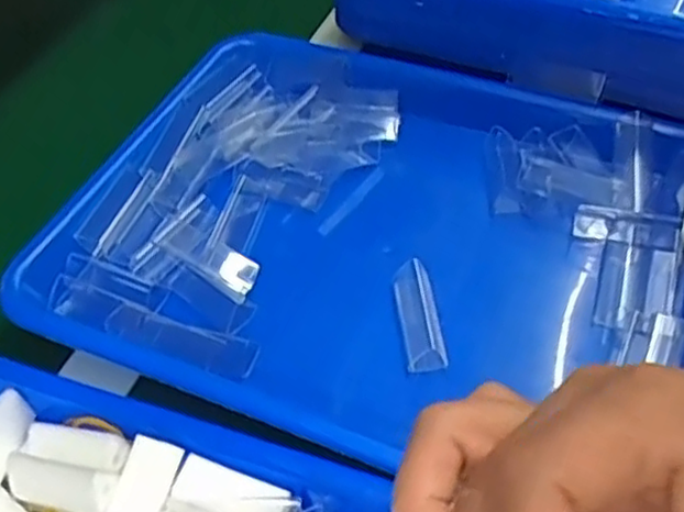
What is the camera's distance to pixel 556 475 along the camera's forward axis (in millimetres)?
163

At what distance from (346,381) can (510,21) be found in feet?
0.745

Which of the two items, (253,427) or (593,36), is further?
(593,36)

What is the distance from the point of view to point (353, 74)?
0.489 m

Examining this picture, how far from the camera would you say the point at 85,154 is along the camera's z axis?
5.695 ft

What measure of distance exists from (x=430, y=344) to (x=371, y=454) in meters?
0.072

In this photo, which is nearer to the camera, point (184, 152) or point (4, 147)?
point (184, 152)

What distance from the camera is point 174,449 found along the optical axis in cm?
32.2

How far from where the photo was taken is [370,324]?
1.285 feet

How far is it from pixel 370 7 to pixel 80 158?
54.58 inches

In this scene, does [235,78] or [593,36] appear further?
[235,78]

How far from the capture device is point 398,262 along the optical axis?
41.7 cm

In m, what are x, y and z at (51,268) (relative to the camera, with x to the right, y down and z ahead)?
(-0.150, 0.007, 0.407)

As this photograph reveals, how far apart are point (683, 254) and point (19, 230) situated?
5.487ft

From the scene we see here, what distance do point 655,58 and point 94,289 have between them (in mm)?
324

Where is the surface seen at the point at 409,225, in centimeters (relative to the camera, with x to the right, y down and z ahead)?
(3.8, -1.7, 43.4)

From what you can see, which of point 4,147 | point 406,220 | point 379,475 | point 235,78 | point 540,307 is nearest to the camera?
point 379,475

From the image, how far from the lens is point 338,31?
52.0cm

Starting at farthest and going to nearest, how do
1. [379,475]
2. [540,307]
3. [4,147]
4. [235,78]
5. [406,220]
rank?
[4,147] → [235,78] → [406,220] → [540,307] → [379,475]

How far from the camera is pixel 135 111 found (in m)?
1.670

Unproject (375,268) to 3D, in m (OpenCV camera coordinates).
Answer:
(0.018, 0.007, 0.414)

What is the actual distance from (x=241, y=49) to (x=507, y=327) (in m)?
0.254

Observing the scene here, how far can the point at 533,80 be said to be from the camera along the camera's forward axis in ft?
1.532
